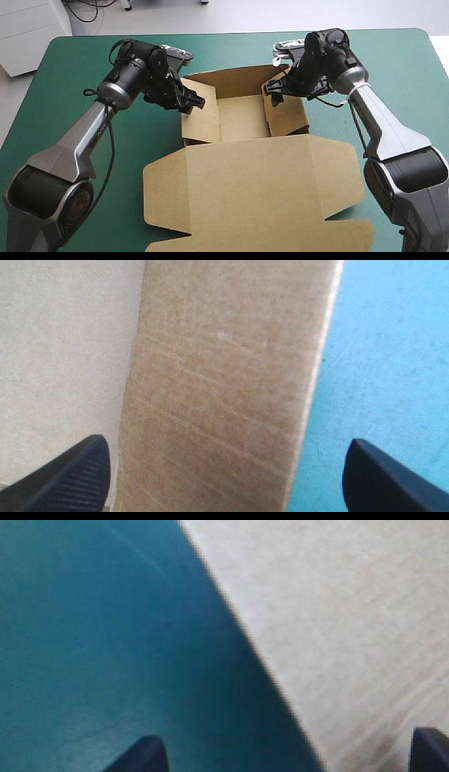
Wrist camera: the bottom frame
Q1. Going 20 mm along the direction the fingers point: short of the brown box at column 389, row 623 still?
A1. Yes

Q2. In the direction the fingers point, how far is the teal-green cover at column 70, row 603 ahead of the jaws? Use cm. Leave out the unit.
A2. 10.3

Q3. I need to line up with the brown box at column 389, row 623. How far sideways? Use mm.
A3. right: 29

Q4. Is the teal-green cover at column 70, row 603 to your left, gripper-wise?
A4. Yes

